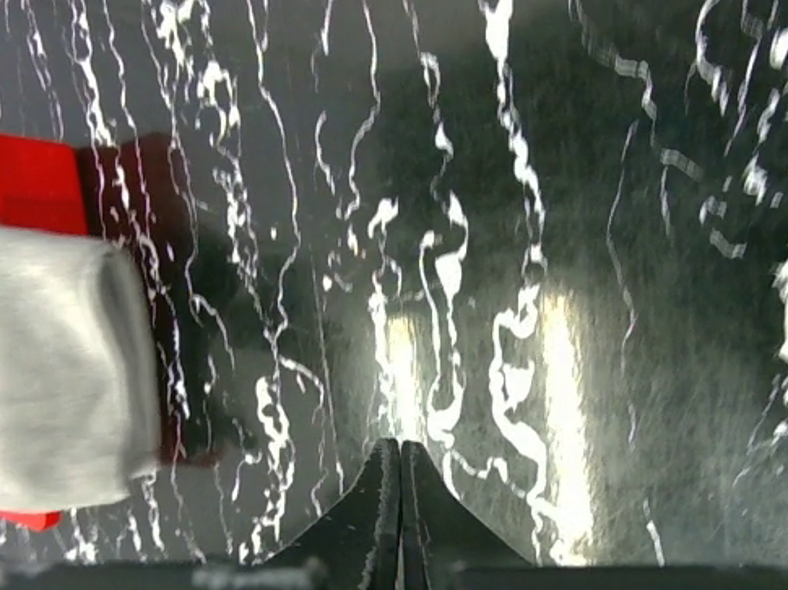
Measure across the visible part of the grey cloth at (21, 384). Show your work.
True span ≈ 18.3 cm
Opposite edges: (21, 229), (21, 511)
Apparent span = 511 - 229 = 282 px
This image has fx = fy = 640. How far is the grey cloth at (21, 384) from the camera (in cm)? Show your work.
Distance from the camera = focal length · true span / apparent span = 640 · 18.3 / 282 = 41.5 cm
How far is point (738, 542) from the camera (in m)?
0.253
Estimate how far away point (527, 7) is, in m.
0.262
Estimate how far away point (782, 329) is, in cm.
23.1
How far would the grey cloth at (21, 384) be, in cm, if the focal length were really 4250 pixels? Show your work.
Distance from the camera = focal length · true span / apparent span = 4250 · 18.3 / 282 = 275.8 cm
